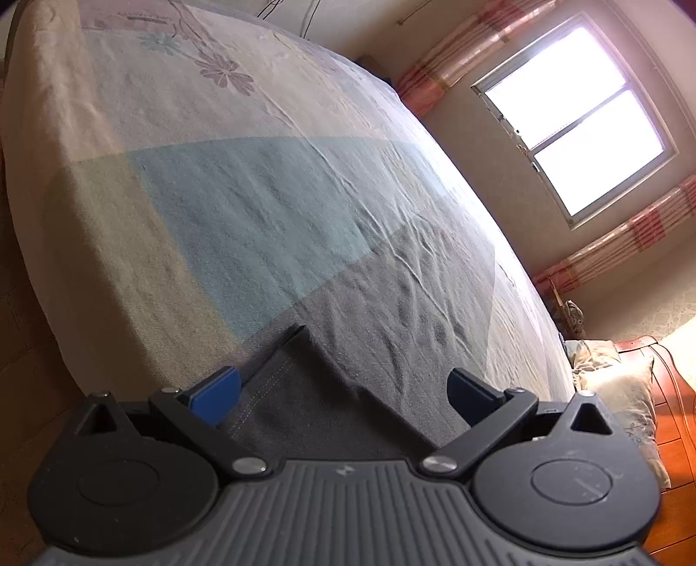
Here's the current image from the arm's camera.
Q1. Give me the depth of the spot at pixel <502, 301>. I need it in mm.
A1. 710

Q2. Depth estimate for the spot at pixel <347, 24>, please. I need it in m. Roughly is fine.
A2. 1.53

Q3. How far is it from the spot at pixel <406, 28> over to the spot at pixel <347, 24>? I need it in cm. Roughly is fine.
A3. 62

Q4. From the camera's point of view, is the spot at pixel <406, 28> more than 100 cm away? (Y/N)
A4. Y

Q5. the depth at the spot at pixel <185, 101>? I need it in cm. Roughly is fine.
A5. 26

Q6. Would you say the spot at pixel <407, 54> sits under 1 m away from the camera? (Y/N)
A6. N

